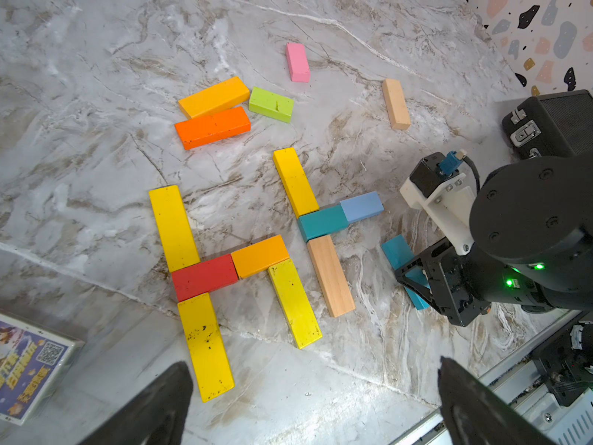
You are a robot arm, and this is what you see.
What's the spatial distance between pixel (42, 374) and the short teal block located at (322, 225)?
281 millimeters
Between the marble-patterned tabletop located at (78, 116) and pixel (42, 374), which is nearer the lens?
Pixel (42, 374)
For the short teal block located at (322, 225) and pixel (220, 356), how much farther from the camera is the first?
68 millimeters
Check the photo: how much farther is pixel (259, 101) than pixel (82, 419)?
138 millimeters
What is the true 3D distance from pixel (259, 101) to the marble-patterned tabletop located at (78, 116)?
212 millimeters
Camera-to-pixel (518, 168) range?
137 millimeters
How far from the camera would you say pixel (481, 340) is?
314 millimeters
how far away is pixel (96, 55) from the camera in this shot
351 millimeters
